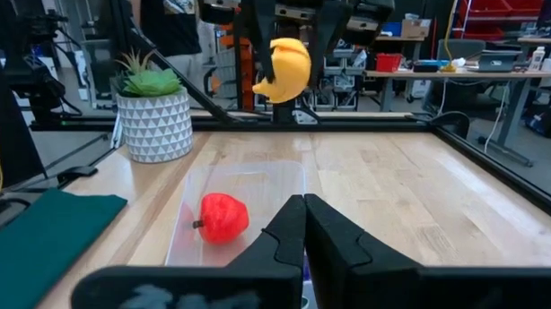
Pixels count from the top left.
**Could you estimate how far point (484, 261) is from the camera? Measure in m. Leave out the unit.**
0.33

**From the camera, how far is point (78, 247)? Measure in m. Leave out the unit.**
0.33

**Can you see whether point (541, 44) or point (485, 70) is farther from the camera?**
point (541, 44)

